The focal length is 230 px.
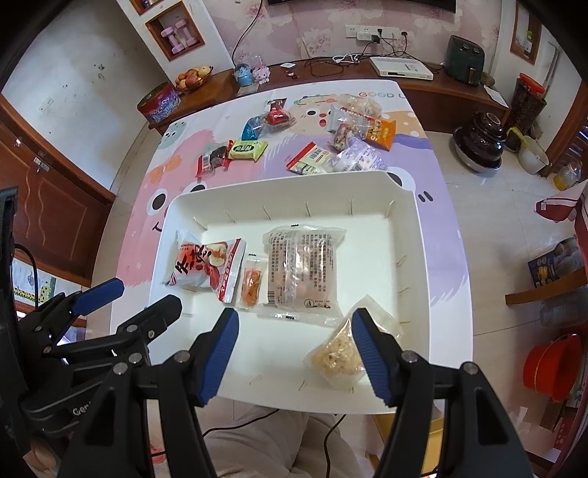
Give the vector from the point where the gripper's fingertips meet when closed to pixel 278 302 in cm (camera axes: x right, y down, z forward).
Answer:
(-1.9, 2.0, 12.2)

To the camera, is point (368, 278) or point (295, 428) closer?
point (368, 278)

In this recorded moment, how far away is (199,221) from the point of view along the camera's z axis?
331 mm

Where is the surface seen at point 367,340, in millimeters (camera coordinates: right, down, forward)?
(33, 39, 92)

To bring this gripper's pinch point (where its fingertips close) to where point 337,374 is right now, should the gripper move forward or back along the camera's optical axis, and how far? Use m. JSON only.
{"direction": "forward", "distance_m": 0.091}

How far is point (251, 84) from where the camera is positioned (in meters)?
1.031

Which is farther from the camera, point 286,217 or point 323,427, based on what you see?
point 323,427

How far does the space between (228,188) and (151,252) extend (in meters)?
0.240

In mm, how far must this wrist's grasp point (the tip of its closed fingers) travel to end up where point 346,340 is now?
128

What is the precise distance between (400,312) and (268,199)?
0.220 metres

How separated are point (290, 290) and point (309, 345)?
77mm

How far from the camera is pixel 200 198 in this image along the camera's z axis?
285mm

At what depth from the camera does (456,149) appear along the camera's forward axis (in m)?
0.957

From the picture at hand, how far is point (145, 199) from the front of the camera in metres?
0.437

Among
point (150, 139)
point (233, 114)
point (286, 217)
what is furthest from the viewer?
point (150, 139)

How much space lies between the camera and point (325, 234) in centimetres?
26.0

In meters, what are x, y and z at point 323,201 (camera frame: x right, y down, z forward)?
(0.037, -0.067, 0.281)

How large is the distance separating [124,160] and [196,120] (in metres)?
1.977

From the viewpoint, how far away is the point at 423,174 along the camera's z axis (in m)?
0.301

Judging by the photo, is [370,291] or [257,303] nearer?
[370,291]

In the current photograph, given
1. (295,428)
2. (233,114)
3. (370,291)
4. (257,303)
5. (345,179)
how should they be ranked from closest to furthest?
(345,179) → (370,291) → (257,303) → (295,428) → (233,114)

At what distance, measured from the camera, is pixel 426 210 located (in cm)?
28.3

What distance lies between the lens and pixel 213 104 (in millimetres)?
922

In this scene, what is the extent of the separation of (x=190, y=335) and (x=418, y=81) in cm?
141.5

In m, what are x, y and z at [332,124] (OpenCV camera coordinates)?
(0.069, -0.232, 0.354)

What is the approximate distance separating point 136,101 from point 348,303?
2.881 m

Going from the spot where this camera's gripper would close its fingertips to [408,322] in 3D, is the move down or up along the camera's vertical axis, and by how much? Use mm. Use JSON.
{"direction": "down", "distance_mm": 40}
